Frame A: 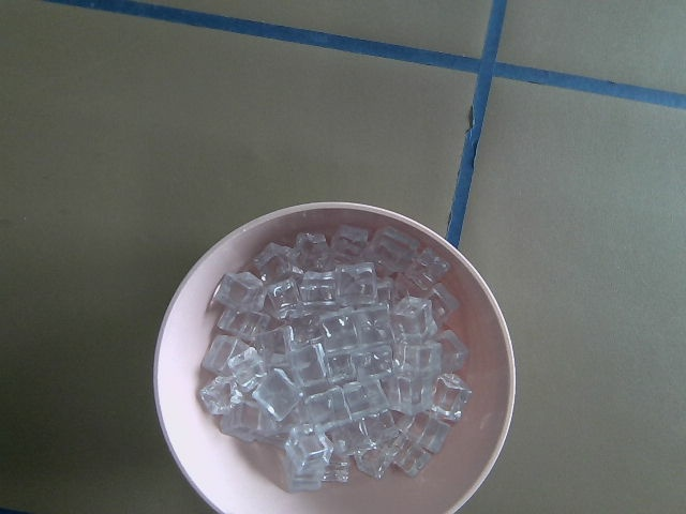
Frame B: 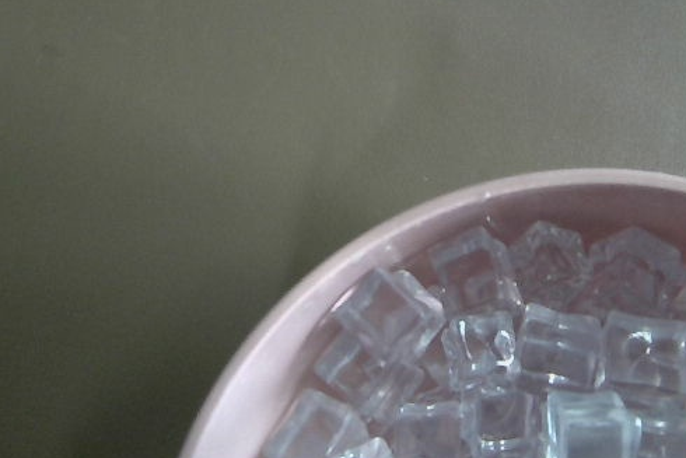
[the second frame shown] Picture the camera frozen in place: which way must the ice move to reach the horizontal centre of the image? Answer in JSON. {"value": "left"}
